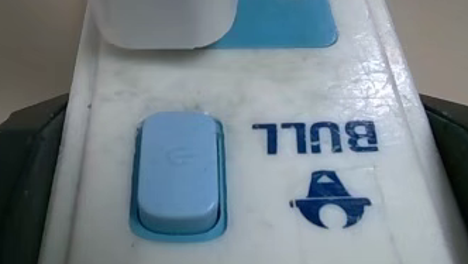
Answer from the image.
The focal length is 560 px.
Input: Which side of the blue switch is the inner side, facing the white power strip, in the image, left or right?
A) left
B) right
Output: B
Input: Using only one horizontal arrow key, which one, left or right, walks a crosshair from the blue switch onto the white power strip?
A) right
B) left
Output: A
